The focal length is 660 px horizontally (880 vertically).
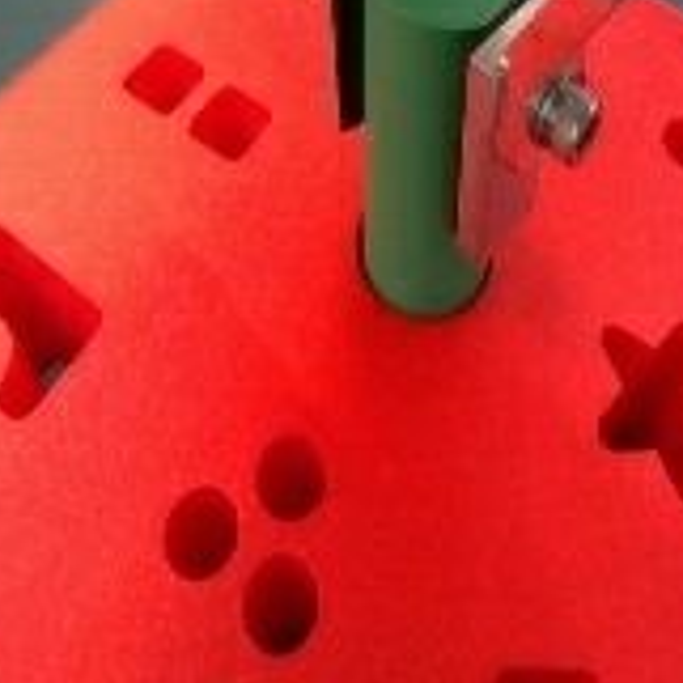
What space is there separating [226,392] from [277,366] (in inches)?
0.48

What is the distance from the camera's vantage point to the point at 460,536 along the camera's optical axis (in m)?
0.140

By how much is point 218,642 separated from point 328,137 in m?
0.104

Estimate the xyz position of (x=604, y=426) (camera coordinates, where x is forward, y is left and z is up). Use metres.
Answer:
(0.157, -0.064, -0.015)

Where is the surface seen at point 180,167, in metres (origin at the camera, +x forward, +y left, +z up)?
(0.182, 0.044, 0.036)

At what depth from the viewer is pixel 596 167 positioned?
0.183 metres

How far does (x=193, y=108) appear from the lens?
0.626 feet

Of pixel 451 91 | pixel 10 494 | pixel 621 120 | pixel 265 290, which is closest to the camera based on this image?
pixel 451 91

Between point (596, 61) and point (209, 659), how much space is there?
0.168 metres

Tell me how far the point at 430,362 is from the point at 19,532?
92 millimetres

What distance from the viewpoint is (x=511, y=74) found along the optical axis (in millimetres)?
106

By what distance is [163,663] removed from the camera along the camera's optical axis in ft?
0.429

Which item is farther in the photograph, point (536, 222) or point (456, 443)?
point (536, 222)

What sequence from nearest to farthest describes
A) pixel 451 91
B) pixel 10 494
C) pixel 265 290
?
pixel 451 91 → pixel 10 494 → pixel 265 290

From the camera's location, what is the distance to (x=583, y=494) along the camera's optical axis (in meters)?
0.144

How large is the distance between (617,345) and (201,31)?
0.462 ft

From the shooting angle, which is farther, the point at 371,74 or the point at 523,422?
the point at 523,422

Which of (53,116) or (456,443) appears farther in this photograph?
(53,116)

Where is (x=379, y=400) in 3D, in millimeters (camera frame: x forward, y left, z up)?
(153, -9, -10)

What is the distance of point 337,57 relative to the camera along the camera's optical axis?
0.140 m

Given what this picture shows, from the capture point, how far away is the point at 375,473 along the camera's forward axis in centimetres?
14.6

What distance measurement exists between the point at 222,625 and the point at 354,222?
0.265ft

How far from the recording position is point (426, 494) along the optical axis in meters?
0.144
